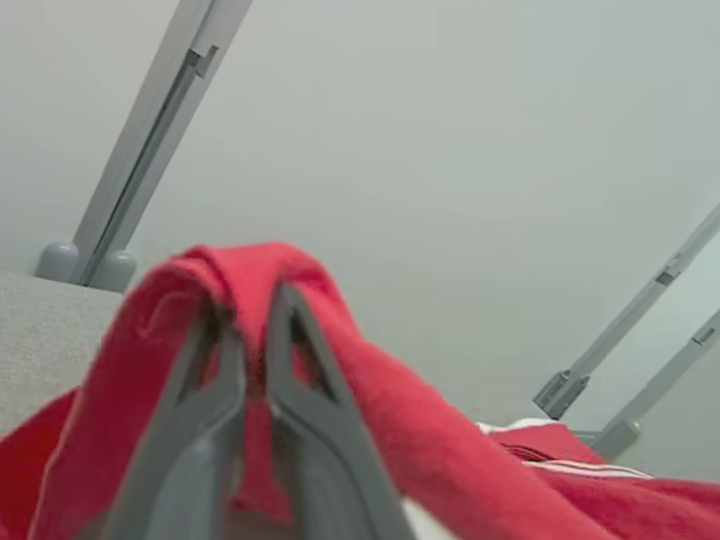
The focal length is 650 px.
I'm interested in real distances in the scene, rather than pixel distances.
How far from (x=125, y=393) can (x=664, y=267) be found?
1.241 metres

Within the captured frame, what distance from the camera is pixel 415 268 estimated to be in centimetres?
92.7

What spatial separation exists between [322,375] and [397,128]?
0.691 m

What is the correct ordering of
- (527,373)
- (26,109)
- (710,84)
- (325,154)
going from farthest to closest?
(527,373) → (710,84) → (325,154) → (26,109)

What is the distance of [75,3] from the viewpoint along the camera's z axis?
50.2 cm

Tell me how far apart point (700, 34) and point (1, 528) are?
0.954 m

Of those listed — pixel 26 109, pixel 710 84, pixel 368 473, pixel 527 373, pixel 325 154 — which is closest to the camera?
pixel 368 473

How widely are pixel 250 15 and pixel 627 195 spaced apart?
2.231 feet

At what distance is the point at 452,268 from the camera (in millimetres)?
963

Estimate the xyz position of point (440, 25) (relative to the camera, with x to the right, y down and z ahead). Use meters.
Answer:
(0.085, -0.261, 0.691)

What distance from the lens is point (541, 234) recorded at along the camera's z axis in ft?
3.289

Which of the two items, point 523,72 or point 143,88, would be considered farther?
point 523,72

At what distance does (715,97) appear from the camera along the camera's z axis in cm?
98.0

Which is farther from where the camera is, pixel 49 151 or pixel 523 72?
pixel 523 72

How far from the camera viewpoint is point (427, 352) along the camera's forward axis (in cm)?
107.3

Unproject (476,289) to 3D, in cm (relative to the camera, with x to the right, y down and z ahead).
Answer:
(17.0, 2.8, 102.0)

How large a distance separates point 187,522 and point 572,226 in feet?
3.335

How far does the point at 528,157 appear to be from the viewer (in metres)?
0.883

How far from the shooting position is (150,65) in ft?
1.864

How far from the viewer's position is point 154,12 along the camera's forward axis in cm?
54.0

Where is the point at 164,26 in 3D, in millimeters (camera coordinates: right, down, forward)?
(-176, -220, 554)

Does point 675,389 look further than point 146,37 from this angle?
Yes

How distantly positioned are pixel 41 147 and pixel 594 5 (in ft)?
2.069
